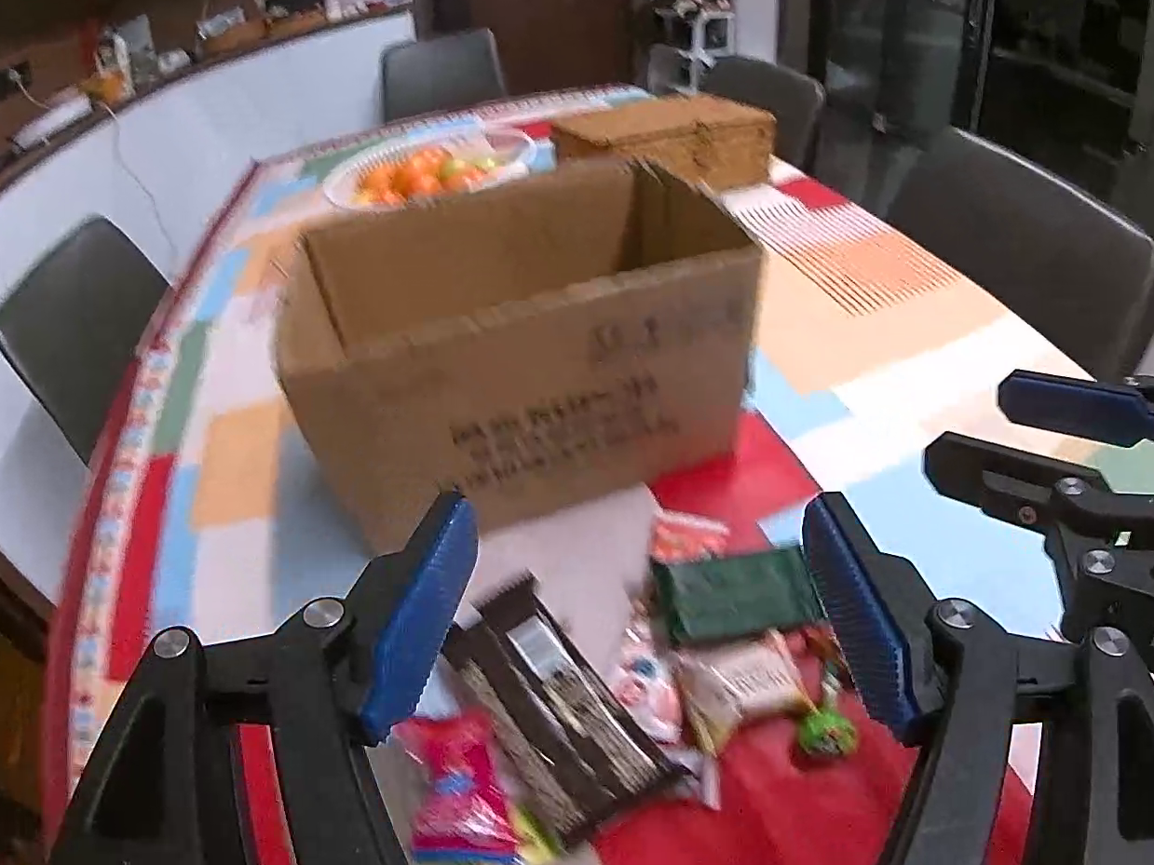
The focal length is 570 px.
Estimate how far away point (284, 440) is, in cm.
36.8
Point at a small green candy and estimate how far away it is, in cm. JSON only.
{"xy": [826, 733], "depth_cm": 20.0}
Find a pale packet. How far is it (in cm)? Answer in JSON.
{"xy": [740, 689], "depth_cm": 21.3}
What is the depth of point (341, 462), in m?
0.235
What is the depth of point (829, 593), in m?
0.094
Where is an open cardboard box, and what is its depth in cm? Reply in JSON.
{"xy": [517, 335], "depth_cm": 23.4}
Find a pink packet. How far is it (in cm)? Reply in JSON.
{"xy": [461, 791], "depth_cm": 17.3}
